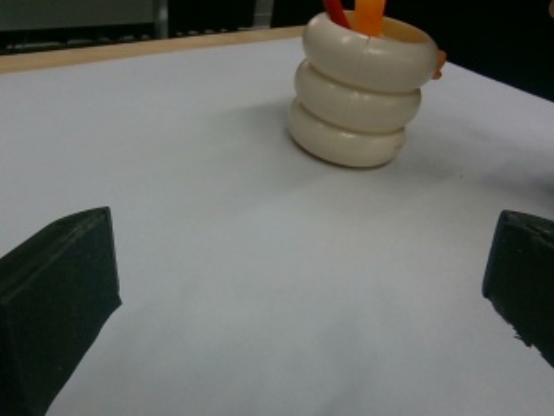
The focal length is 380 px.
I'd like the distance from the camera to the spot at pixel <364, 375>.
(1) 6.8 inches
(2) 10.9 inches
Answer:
(1)
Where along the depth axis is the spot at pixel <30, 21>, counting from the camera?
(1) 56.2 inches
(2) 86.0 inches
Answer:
(1)
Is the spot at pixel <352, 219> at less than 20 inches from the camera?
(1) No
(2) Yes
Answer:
(2)
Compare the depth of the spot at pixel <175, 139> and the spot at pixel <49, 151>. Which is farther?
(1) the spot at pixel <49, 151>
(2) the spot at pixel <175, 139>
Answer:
(2)
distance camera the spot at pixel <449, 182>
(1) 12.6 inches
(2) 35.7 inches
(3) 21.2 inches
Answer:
(1)
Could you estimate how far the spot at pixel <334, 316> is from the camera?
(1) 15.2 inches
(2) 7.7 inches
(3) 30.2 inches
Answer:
(2)
